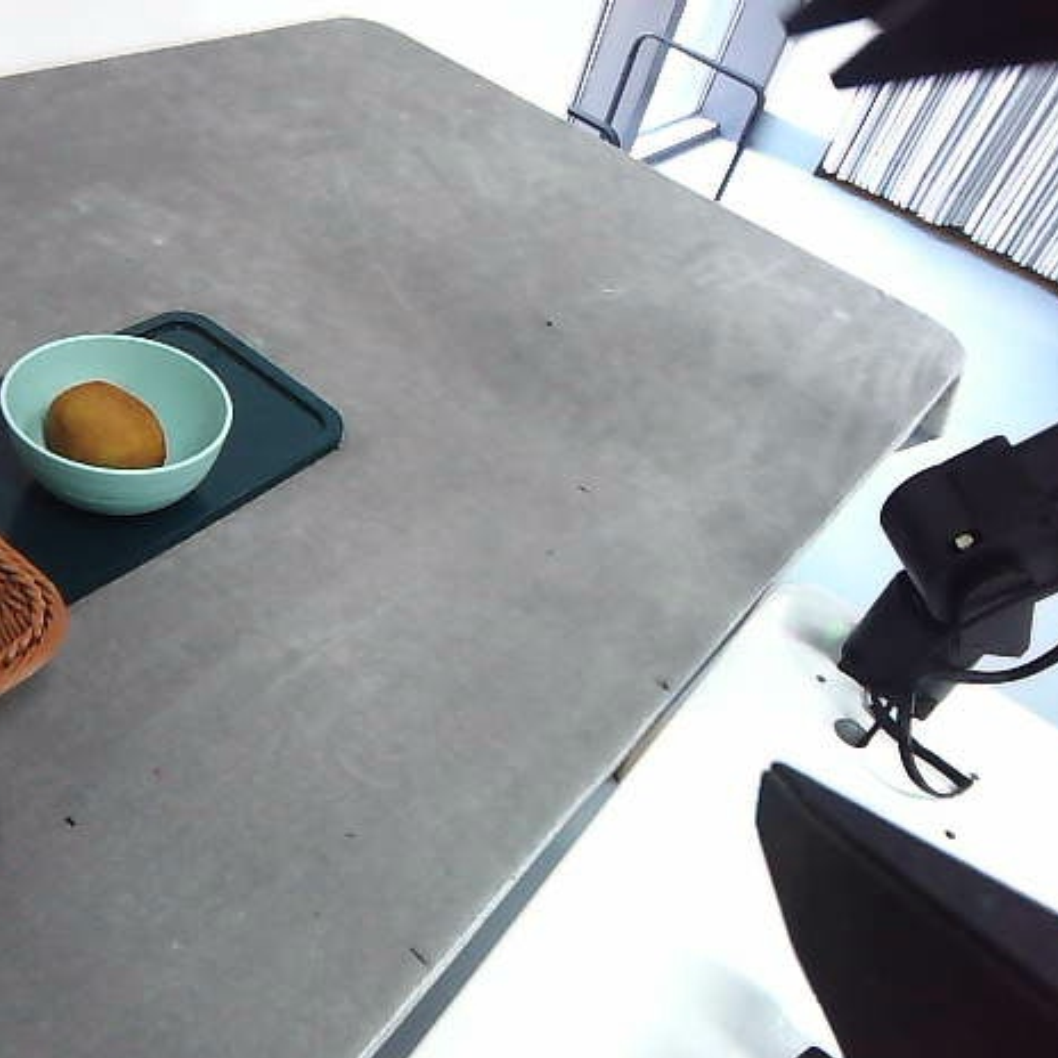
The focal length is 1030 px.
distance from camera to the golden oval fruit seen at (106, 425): 21.8 inches.
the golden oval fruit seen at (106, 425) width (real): 2.5 inches.
